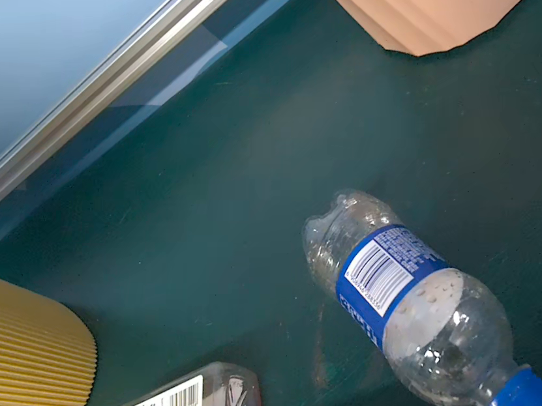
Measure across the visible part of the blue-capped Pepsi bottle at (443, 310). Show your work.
Physical size ≈ 5.6 cm
Edges: (387, 360), (478, 281)
Size in the image = sqrt((478 - 387)^2 + (360 - 281)^2) = 121 px
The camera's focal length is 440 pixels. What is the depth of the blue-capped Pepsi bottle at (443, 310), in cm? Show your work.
Depth = focal length * physical size / size in the image = 440 * 5.6 / 121 = 20.4 cm
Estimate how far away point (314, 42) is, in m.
0.439
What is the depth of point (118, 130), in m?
0.584
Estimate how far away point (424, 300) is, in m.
0.207
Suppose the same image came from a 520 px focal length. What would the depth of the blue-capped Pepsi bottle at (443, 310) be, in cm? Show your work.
Depth = focal length * physical size / size in the image = 520 * 5.6 / 121 = 24.1 cm
